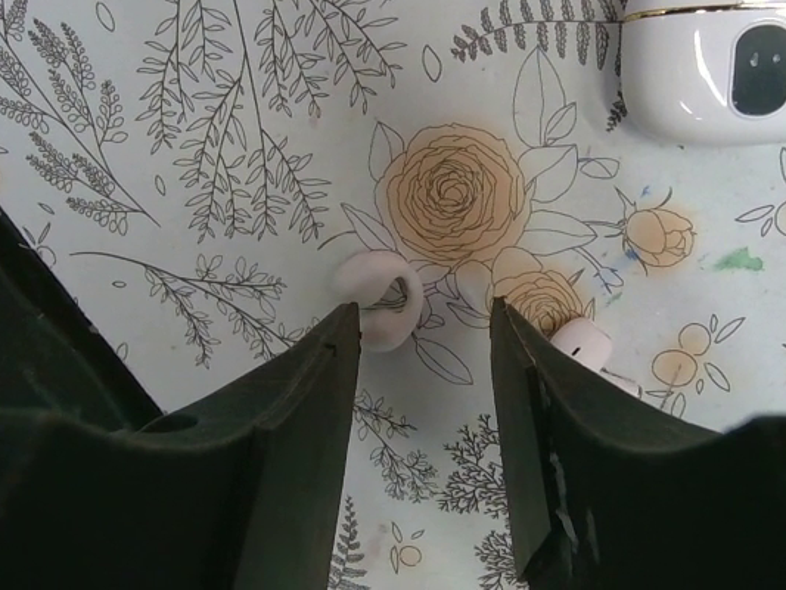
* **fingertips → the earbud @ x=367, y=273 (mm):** 25
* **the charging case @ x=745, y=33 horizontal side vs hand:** right
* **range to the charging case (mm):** 124
